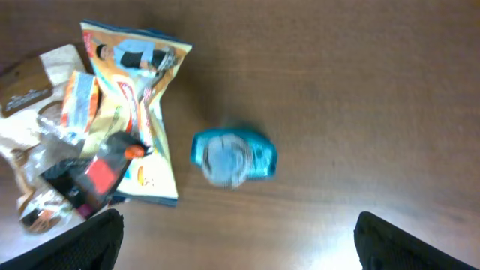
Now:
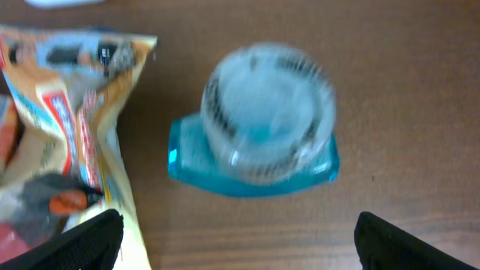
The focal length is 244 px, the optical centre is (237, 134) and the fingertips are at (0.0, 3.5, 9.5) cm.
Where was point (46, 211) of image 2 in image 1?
[122, 156]
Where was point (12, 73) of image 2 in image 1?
[97, 62]
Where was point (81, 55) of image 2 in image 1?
[142, 62]
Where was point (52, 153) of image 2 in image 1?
[120, 115]
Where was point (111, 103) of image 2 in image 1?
[158, 91]
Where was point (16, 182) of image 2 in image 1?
[99, 130]
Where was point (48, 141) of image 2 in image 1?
[117, 107]
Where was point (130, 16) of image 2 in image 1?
[173, 6]
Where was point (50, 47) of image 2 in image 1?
[123, 53]
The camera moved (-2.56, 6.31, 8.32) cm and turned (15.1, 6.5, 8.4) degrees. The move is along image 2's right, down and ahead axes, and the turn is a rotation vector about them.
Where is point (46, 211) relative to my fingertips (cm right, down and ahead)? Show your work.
Same point in image 1: (122, 156)
Lens distortion: small
With the camera's turn undone = (122, 156) rotated by (-15.1, -6.5, -8.4) degrees = (86, 250)
Disparity in x = 86 - 46 = 40 px
Pixels from centre = 86 - 237 = -151 px
Depth = (focal length * move right - pixels from centre * move ahead) / disparity = (244 * (-2.56) - (-151) * 8.32) / 40 = (-624.64 - (-1256.32)) / 40 = 631.68 / 40 = 15.8 cm
Right of the camera ~ -12.6 cm
Down from the camera ~ 5.1 cm
Offset = (right, down, depth) - fingertips = (-12.6, 5.1, 15.8) - (0.0, 3.5, 9.5) = (-12.6, 1.6, 6.3) cm
Is that point where the fingertips would close? no
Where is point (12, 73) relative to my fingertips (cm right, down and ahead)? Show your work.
Same point in image 1: (97, 62)
Lens distortion: small
With the camera's turn undone = (97, 62) rotated by (-15.1, -6.5, -8.4) degrees = (58, 149)
Disparity in y = 149 - 73 = 76 px
Pixels from centre = 149 - 134 = 15 px
Depth = (focal length * move down - pixels from centre * move ahead) / disparity = (244 * 6.31 - 15 * 8.32) / 76 = (1539.64 - 124.8) / 76 = 1414.84 / 76 = 18.6 cm
Right of the camera ~ -17.4 cm
Down from the camera ~ -4.7 cm
Offset = (right, down, depth) - fingertips = (-17.4, -4.7, 18.6) - (0.0, 3.5, 9.5) = (-17.4, -8.2, 9.1) cm
Is that point where the fingertips would close? no
